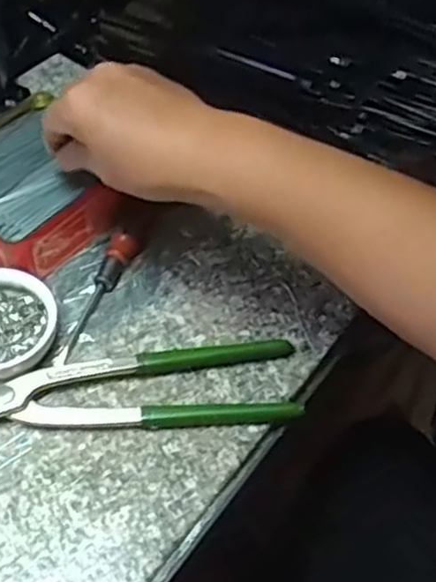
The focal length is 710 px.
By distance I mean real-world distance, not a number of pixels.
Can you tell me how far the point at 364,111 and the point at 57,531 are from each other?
0.420 meters

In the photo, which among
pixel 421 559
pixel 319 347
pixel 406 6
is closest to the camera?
pixel 319 347

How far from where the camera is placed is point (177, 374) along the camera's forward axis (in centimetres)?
44.5

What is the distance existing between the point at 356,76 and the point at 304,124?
0.059 meters

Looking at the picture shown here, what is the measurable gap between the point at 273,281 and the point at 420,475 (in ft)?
0.684

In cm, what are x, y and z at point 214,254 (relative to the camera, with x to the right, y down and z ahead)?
(-0.3, -2.6, 51.2)

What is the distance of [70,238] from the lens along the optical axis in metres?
0.480

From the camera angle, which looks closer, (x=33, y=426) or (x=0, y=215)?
(x=33, y=426)

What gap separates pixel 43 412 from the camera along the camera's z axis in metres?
0.415

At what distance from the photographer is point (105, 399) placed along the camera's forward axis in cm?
43.2

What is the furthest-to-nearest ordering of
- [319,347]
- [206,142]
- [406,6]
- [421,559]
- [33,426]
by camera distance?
[406,6], [421,559], [319,347], [33,426], [206,142]

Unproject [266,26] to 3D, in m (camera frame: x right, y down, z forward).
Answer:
(0.043, -0.237, 0.639)

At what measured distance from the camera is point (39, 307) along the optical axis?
1.481 ft

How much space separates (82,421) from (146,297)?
0.104 meters

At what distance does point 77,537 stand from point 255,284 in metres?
0.209

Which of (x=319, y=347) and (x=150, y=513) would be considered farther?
(x=319, y=347)

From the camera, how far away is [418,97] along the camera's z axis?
0.600m

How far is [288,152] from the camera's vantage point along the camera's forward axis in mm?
373

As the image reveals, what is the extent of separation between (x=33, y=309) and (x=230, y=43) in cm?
34.4

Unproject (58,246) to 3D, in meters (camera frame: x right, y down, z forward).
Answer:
(-0.107, -0.030, 0.476)

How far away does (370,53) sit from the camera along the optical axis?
61.1cm

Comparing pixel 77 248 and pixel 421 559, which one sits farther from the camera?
pixel 421 559

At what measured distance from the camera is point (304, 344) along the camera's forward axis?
46.8 cm
